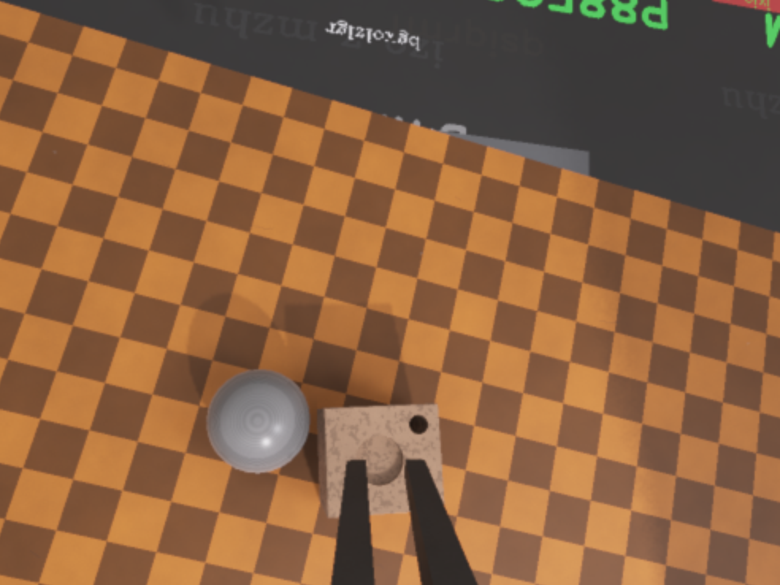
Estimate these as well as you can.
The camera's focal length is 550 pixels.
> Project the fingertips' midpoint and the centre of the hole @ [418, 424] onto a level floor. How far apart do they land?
4.4 centimetres
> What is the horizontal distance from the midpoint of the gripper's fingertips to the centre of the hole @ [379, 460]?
2.3 centimetres
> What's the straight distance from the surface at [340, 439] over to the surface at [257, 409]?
4.5 centimetres
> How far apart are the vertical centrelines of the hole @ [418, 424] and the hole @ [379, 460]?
2.8 centimetres
